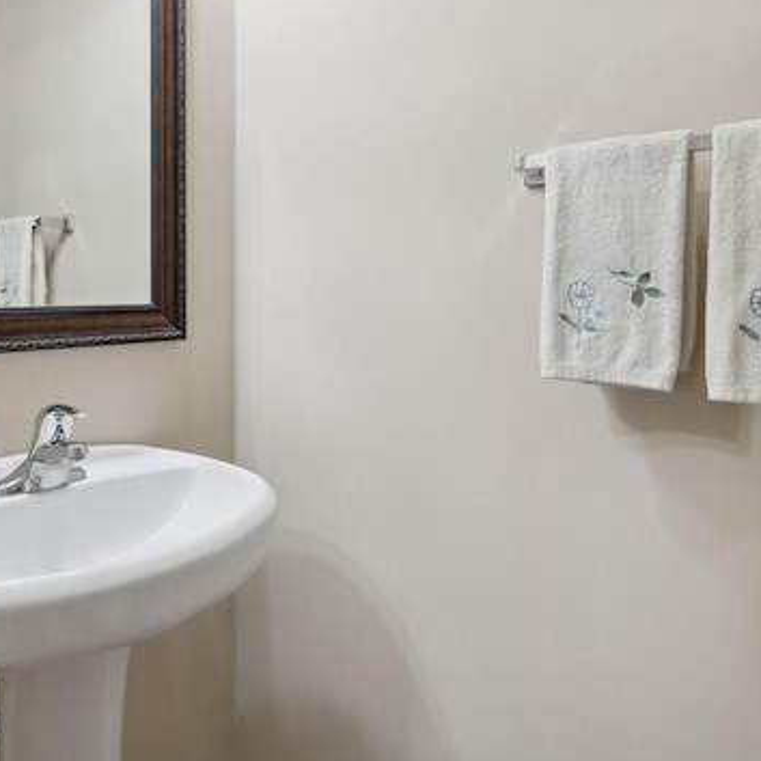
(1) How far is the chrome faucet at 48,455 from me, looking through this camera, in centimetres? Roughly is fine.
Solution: I'd say 103 centimetres.
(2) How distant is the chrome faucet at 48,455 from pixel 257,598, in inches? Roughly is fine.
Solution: roughly 19 inches
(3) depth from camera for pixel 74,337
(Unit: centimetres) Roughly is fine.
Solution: Maybe 114 centimetres.
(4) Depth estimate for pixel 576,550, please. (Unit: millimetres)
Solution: The camera is 1008 millimetres from pixel 576,550.
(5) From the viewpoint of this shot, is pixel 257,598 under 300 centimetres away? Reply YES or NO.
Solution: YES
